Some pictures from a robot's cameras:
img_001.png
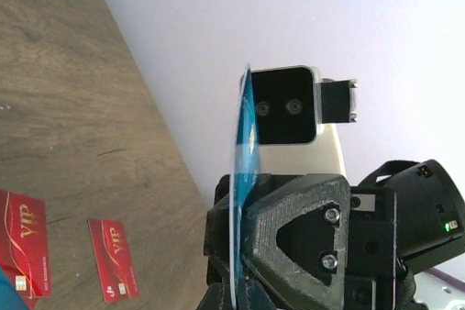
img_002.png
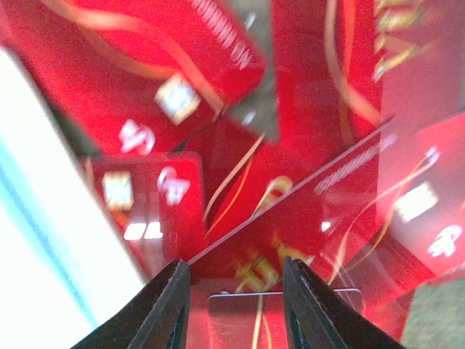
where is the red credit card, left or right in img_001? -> left
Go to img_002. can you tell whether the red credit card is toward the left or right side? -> left
